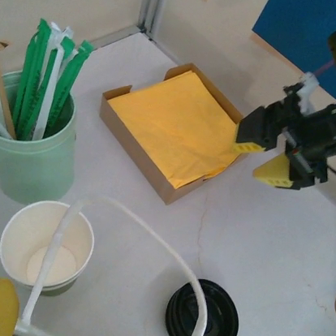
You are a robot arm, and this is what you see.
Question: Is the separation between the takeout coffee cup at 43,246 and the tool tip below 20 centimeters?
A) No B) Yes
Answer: A

